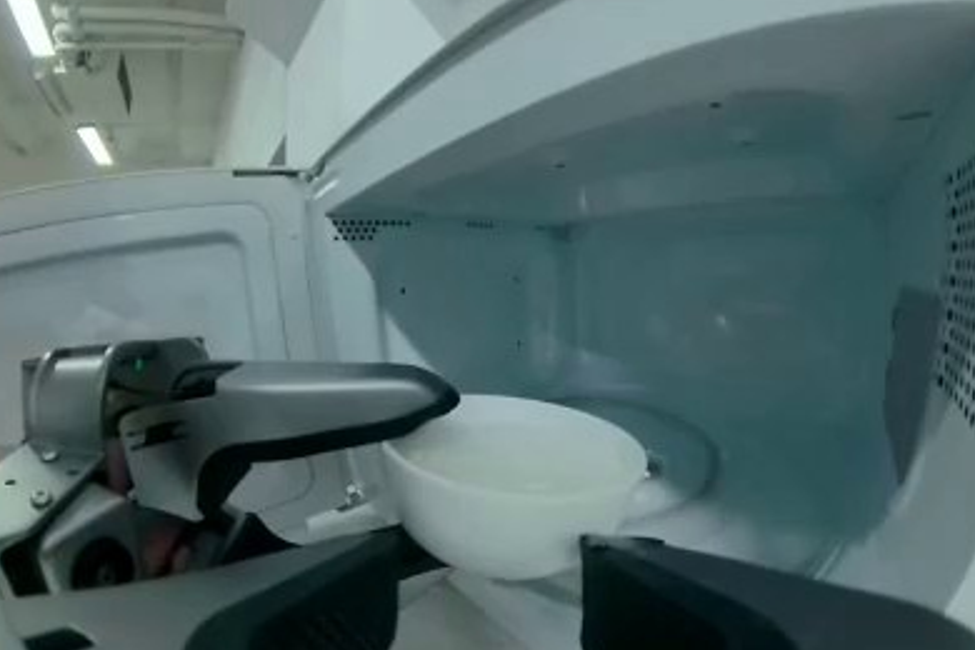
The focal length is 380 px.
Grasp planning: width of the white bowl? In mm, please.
78
